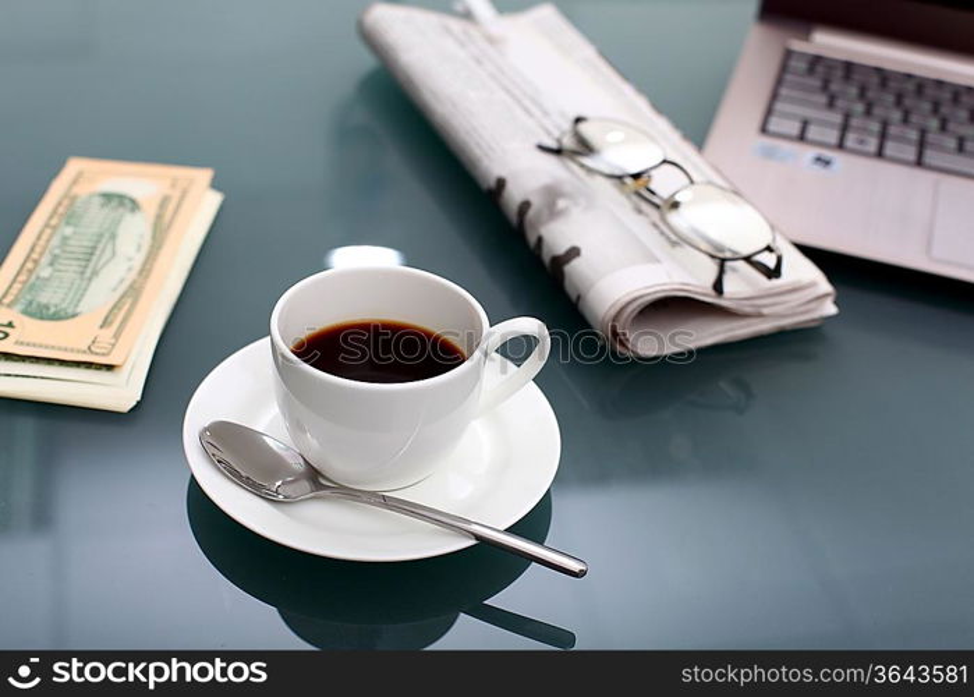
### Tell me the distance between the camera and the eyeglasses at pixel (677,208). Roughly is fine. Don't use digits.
seven hundred forty-one millimetres

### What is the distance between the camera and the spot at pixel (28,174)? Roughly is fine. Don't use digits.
eight hundred thirteen millimetres

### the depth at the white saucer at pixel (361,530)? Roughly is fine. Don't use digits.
six hundred millimetres

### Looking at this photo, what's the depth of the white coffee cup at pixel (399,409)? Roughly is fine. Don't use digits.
five hundred eighty-five millimetres

